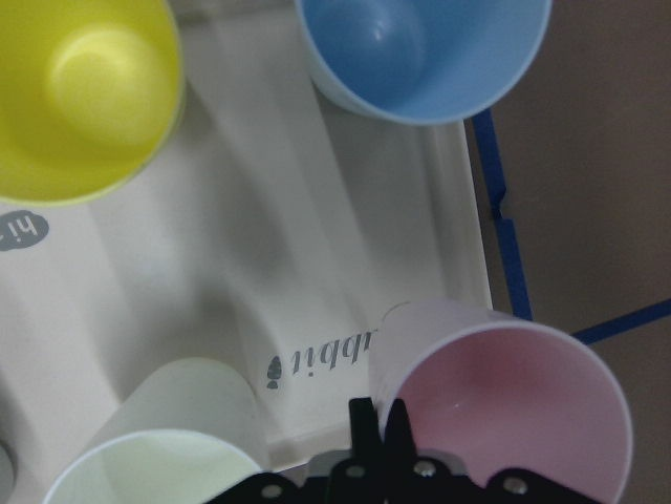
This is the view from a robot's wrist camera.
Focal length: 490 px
Measured in 3D, the distance from the spot at column 202, row 71 to the spot at column 62, row 265 is 4 inches.
The camera depth at the spot at column 348, row 72 is 9 inches.
Looking through the camera, the spot at column 131, row 316 is about 9 inches away.
The spot at column 305, row 254 has a depth from the camera of 9 inches.
The camera sees the spot at column 101, row 62 at a depth of 8 inches.
The spot at column 101, row 62 and the spot at column 348, row 72 sit about 4 inches from each other.
